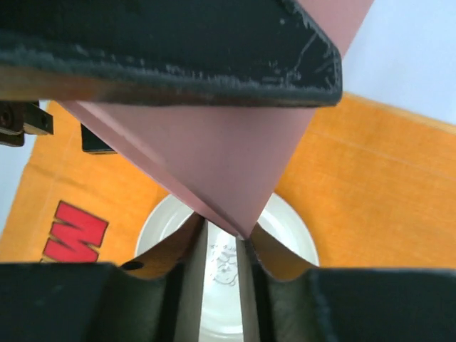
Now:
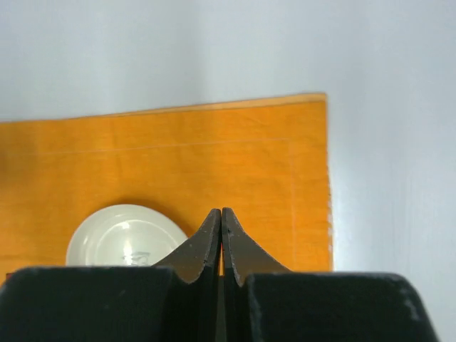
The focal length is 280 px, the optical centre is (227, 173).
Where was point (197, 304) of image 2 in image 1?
on the gripper
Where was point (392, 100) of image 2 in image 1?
out of view
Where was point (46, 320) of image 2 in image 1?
on the gripper
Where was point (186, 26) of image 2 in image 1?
[419, 12]
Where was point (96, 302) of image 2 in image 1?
on the gripper
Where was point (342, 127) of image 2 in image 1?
out of view
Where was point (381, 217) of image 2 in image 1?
out of view
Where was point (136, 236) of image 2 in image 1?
hidden
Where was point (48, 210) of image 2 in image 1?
hidden
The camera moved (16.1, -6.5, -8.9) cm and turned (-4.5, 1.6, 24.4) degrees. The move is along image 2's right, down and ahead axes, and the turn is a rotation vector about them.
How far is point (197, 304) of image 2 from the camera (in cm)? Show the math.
Match in image 1: it moves with the camera, so can't triangulate
Depth: about 4.9 cm
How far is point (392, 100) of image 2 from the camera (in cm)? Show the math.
Match in image 1: out of view, so can't triangulate
Depth: about 35.4 cm
